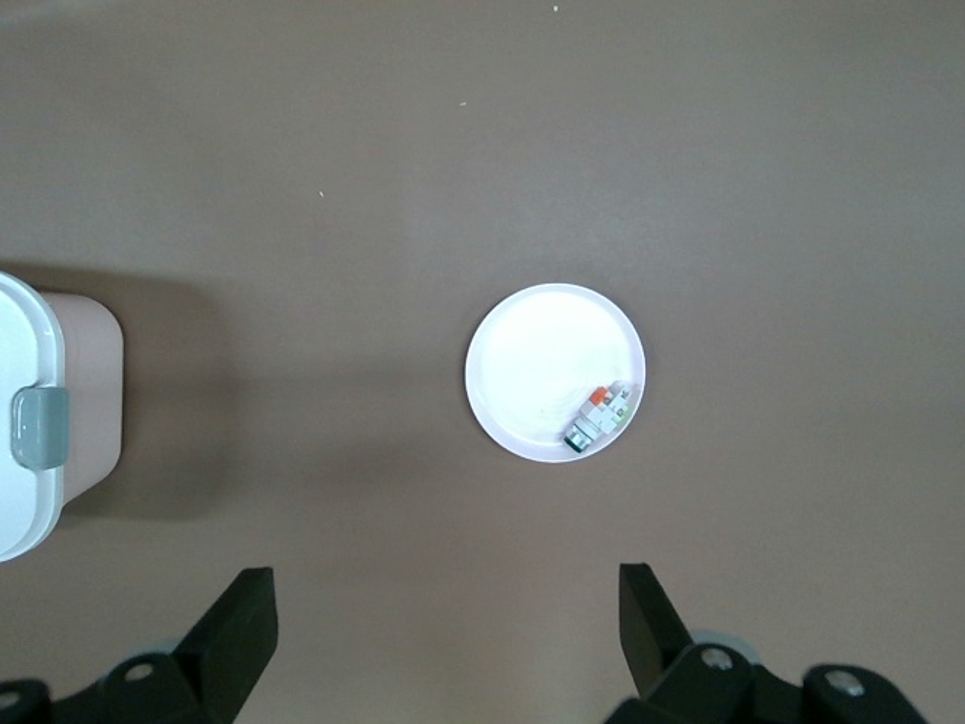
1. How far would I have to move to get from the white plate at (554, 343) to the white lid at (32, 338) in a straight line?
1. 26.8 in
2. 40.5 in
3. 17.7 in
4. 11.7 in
3
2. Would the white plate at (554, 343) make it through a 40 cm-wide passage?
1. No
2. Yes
2
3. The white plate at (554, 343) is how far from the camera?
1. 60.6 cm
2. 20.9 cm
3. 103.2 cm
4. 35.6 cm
1
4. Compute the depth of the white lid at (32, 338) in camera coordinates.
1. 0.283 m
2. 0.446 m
2
